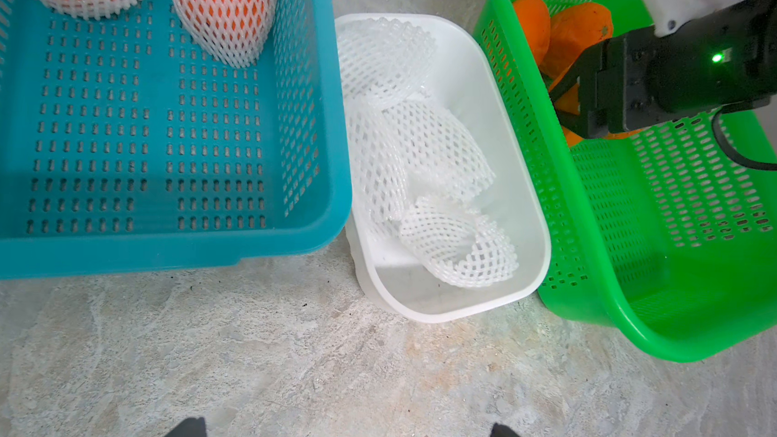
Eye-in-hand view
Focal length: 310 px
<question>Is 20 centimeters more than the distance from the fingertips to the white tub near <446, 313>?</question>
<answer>yes</answer>
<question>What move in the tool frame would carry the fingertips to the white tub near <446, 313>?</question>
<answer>right by 6.6 centimeters, down by 4.2 centimeters, forward by 10.8 centimeters</answer>
